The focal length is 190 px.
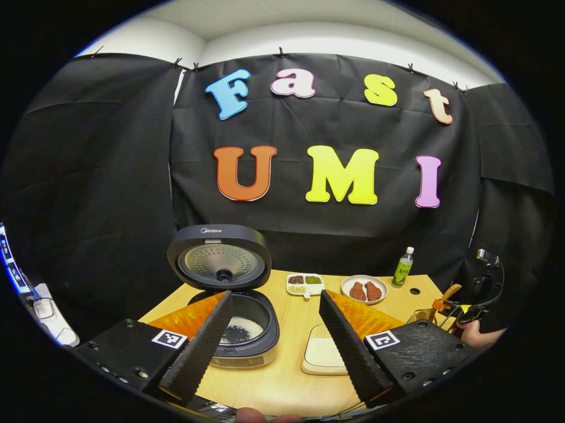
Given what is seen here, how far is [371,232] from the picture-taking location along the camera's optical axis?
0.800 m

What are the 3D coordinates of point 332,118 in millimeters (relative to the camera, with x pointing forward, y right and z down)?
(744, 228, -487)

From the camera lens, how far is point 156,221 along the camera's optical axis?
2.635 feet

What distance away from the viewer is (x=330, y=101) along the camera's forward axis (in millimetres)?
722

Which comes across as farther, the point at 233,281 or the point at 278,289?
the point at 278,289

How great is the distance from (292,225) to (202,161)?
58.2 centimetres

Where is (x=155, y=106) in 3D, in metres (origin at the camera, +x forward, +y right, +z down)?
(0.657, -0.658, -0.621)

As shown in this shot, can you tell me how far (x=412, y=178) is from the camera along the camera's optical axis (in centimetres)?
70.9

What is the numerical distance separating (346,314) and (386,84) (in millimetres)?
1097

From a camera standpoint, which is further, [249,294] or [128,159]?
[128,159]

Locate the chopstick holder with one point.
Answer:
(426, 314)

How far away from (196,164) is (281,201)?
0.488 m

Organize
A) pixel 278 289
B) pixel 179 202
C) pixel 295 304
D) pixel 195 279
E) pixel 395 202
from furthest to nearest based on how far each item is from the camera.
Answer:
pixel 179 202 > pixel 395 202 > pixel 278 289 > pixel 295 304 > pixel 195 279

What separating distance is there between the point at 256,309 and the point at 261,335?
0.396ft

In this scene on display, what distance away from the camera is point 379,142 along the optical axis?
0.732 m

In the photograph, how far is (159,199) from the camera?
812 millimetres

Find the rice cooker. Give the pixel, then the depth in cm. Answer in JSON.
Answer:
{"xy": [238, 329], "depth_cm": 39.8}

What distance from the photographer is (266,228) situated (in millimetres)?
884

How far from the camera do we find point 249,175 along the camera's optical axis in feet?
2.832
